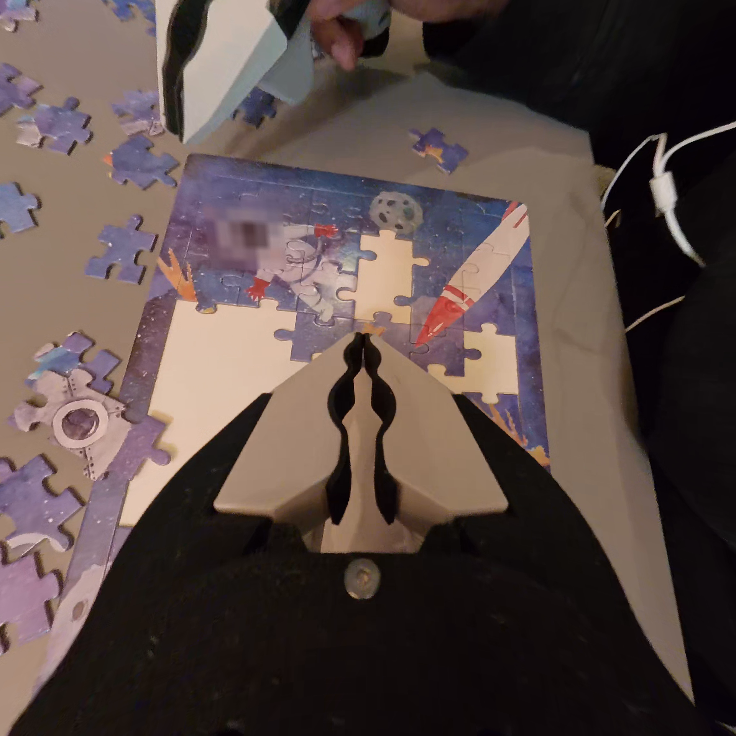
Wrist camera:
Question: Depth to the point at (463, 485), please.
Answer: 69 millimeters

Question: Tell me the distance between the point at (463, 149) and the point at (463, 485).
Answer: 233 millimeters

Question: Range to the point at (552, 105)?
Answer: 223 millimeters

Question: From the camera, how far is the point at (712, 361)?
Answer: 139 millimeters

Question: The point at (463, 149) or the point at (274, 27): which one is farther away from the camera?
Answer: The point at (463, 149)

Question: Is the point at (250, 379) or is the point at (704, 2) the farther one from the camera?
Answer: The point at (704, 2)

